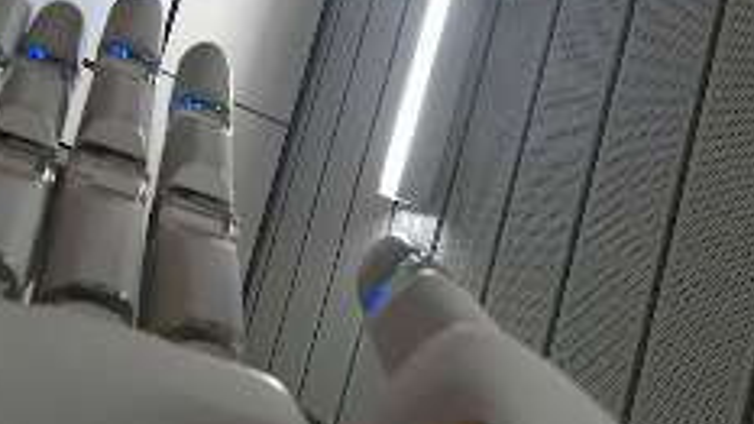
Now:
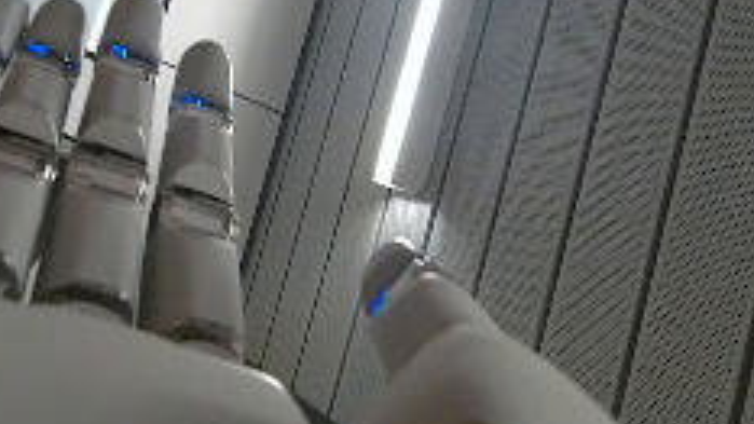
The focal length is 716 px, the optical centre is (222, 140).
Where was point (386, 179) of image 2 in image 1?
[392, 192]
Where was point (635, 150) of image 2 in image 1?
[642, 163]
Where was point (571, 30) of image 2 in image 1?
[577, 45]
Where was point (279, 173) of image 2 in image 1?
[286, 183]
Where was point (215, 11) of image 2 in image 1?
[219, 21]
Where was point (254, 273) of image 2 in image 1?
[259, 285]
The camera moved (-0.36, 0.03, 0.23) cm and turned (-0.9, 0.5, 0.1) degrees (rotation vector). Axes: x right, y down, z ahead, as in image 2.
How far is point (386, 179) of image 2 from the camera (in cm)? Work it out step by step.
In image 1: (392, 192)
Lens distortion: small
With the camera's turn undone = (392, 192) rotated by (0.9, -0.5, -0.1) degrees = (385, 180)
Parallax in x = 385 − 386 = -1 px, too small to triangulate
Depth ≈ 188.3 cm
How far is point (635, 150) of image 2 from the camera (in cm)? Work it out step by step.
In image 1: (642, 163)
Lens distortion: small
With the camera's turn undone = (642, 163) rotated by (0.9, -0.5, -0.1) degrees = (634, 151)
Parallax in x = 634 − 635 = -1 px, too small to triangulate
Depth ≈ 145.1 cm
